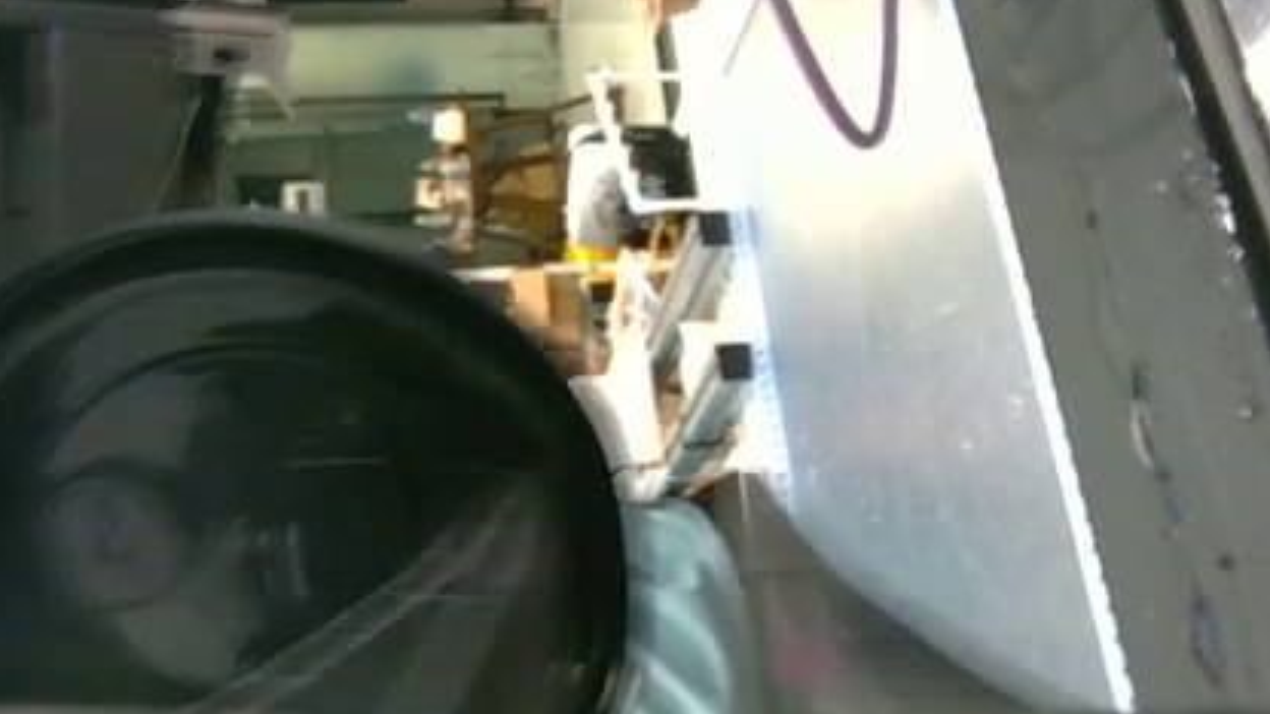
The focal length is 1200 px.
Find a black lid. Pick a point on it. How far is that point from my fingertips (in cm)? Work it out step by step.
Where the fingertips would meet: at (644, 496), depth ~ 14.9 cm
Black lid: at (193, 431), depth ~ 15.0 cm
Forward = object depth - fingertip depth = 15.0 - 14.9 = 0.1 cm
Right of the fingertips ~ -5.7 cm
Down from the fingertips ~ -0.8 cm
Straight-line distance = sqrt(forward**2 + right**2 + down**2) = sqrt(0.1**2 + (-5.7)**2 + (-0.8)**2) = 5.8 cm
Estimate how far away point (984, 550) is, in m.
0.527
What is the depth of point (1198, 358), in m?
0.372
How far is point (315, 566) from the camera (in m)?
0.150
